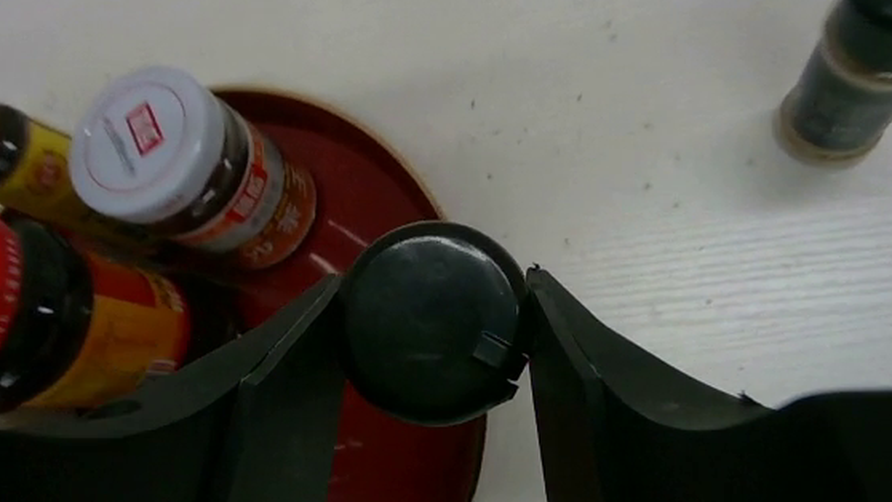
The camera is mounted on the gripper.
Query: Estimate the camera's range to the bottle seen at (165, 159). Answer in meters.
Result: 0.229 m
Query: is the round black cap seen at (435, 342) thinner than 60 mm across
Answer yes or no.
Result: yes
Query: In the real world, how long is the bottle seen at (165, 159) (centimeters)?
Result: 10.4 cm
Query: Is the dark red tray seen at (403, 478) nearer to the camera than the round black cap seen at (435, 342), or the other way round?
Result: the round black cap
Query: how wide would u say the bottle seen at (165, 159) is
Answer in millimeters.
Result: 56 mm
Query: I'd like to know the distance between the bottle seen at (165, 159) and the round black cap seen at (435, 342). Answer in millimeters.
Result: 153 mm
